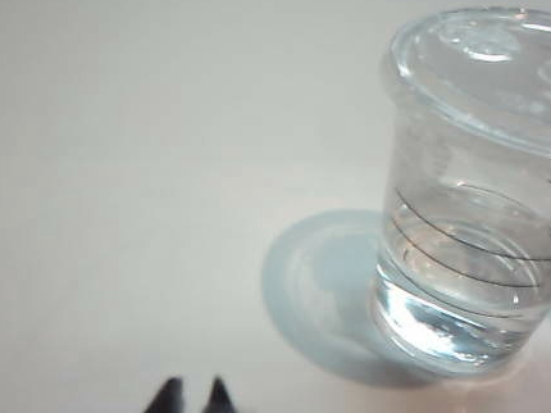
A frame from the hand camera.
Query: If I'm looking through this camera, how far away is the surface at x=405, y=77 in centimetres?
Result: 17.7
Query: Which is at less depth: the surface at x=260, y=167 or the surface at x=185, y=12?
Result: surface at x=260, y=167
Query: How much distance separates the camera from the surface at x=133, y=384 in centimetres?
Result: 23.2
